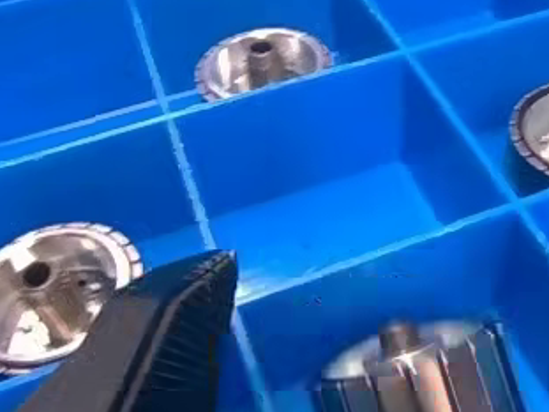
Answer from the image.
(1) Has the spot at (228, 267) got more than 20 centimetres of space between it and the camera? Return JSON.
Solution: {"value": false}
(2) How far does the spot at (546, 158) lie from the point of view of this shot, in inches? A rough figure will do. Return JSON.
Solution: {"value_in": 6}
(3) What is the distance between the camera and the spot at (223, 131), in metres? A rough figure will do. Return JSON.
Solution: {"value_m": 0.15}
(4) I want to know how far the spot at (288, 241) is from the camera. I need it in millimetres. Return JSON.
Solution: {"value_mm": 165}
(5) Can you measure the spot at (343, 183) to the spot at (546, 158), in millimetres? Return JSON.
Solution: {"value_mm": 50}
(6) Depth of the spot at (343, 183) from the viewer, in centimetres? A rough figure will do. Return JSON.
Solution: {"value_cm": 17}
